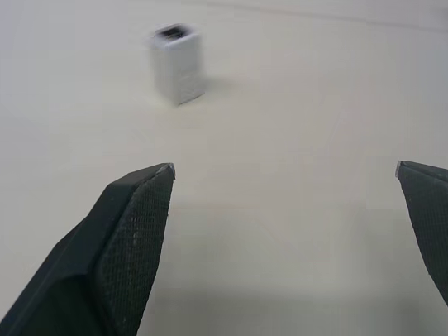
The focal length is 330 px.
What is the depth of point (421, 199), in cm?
8.8
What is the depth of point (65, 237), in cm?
6.2
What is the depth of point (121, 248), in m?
0.07
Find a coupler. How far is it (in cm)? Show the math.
Position in the image: (178, 64)
Endpoints: (172, 24), (182, 103)
Apparent size = √((182 − 172)² + (103 − 24)²) = 80 px
Real size ≈ 4.0 cm
Distance from the camera = focal length × real size / apparent size = 330 × 4.0 / 80 = 16.5 cm
